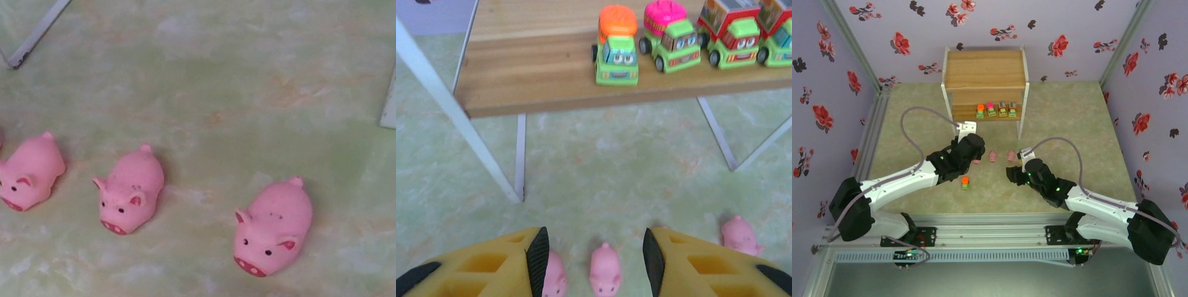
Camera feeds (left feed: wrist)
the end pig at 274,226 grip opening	4.5 centimetres
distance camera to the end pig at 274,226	18.7 centimetres
